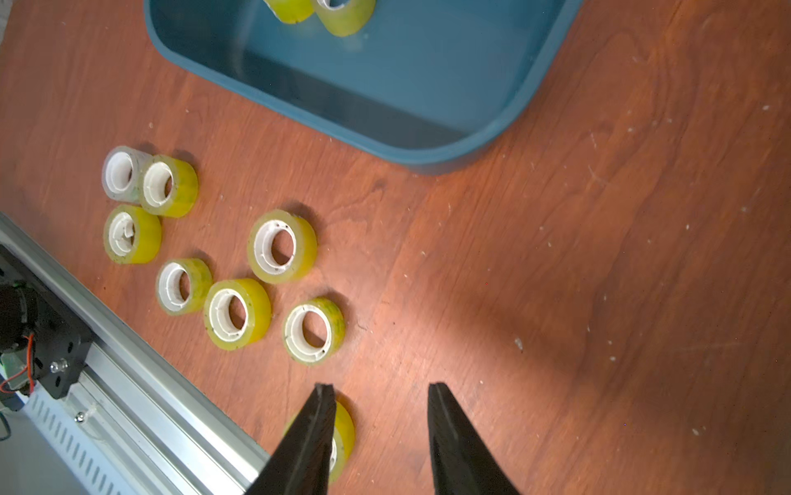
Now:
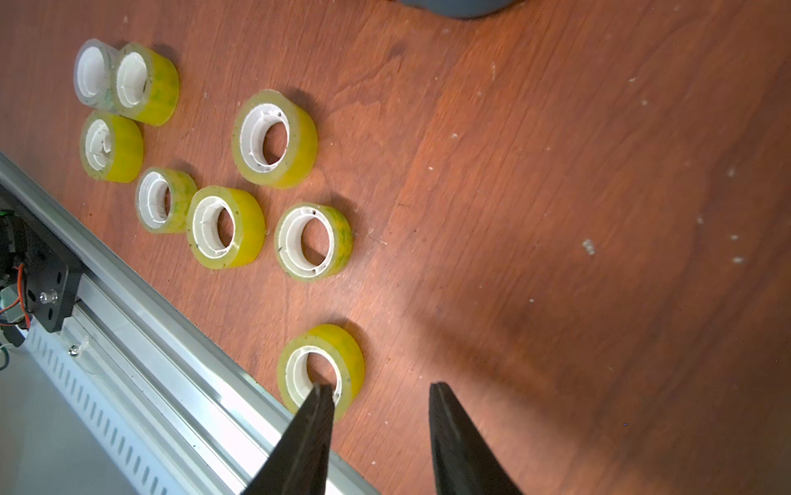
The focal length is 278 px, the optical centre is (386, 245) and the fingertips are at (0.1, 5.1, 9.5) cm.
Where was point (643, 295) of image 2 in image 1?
[556, 381]
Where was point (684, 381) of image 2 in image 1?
[585, 445]
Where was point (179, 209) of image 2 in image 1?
[196, 295]
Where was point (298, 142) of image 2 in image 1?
[302, 252]
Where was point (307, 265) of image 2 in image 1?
[308, 349]
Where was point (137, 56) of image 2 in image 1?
[164, 165]
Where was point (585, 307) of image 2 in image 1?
[518, 388]
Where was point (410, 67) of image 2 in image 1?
[389, 198]
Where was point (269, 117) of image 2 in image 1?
[278, 228]
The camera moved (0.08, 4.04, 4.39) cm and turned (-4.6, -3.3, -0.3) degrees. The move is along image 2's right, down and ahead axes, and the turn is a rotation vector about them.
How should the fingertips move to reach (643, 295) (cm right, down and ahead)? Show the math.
In image 1: (556, 381)
Lens distortion: small
With the camera's turn undone = (556, 381) rotated by (4.6, 3.3, 0.3) degrees = (571, 360)
Parallax in x = 571 - 643 = -72 px
Pixels from centre = 571 - 386 = 185 px
Depth = (focal length × move right - pixels from centre × move ahead) / parallax = (278 × 0.08 - 185 × 4.39) / (-72) = (22.24 - 812.15) / (-72) = -789.91 / (-72) = 11.0 cm
Right of the camera = (x - centre x) × depth / focal length = (643 - 386) × 11.0 / 278 = 10.2 cm
Down from the camera = (y - centre y) × depth / focal length = (295 - 245) × 11.0 / 278 = 2.0 cm
From the fingertips = (right, down, depth) - fingertips = (10.2, 2.0, 11.0) - (0.1, 5.1, 9.5) = (10.1, -3.1, 1.5) cm
If I closed now, would that point be between the fingertips? no
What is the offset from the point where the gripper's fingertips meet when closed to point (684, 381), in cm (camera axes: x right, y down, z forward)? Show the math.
In image 1: (585, 445)
Lens distortion: small
With the camera's turn undone = (585, 445) rotated by (4.6, 3.3, 0.3) degrees = (598, 422)
Parallax in x = 598 - 684 = -86 px
Pixels from centre = 598 - 386 = 212 px
Depth = (focal length × move right - pixels from centre × move ahead) / parallax = (278 × 0.08 - 212 × 4.39) / (-86) = (22.24 - 930.68) / (-86) = -908.44 / (-86) = 10.6 cm
Right of the camera ≈ 11.4 cm
Down from the camera ≈ 4.9 cm
From the fingertips = (right, down, depth) - fingertips = (11.4, 4.9, 10.6) - (0.1, 5.1, 9.5) = (11.3, -0.2, 1.1) cm
If I closed now, would that point be between the fingertips? no
